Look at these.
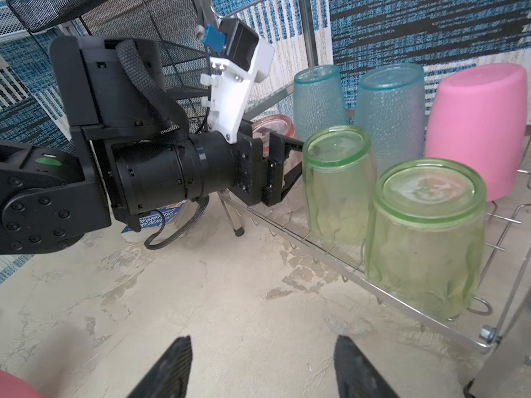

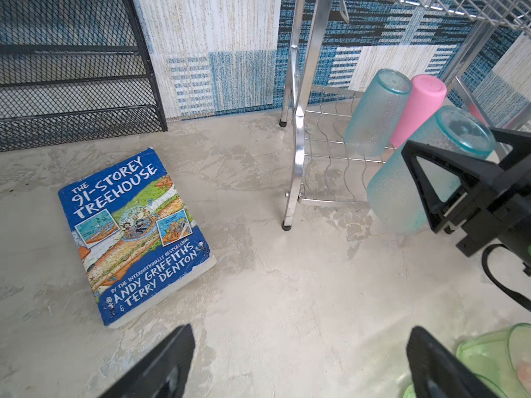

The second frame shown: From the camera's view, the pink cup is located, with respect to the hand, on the right.
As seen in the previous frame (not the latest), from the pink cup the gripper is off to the left.
